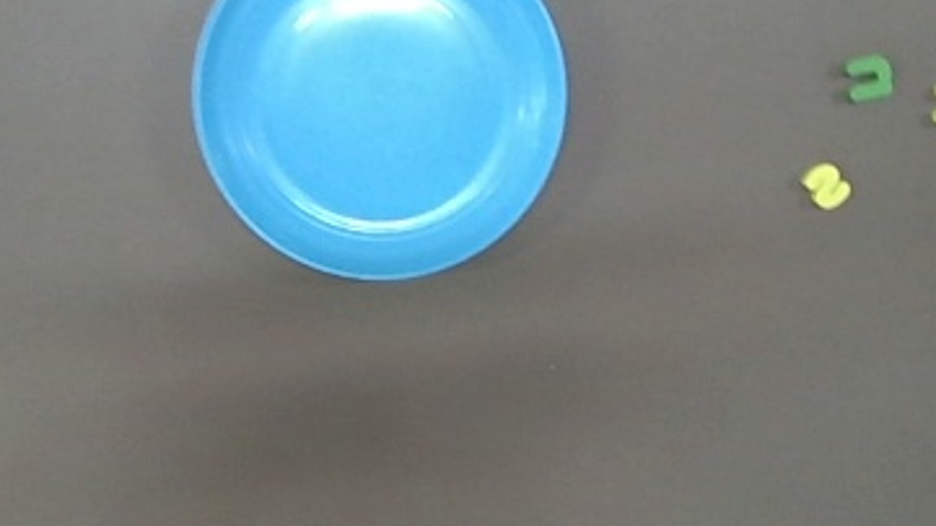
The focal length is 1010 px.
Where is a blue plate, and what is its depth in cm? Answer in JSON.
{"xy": [382, 91], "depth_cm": 55.2}
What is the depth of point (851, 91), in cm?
55.7
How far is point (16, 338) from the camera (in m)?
0.577
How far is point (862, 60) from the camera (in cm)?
55.4
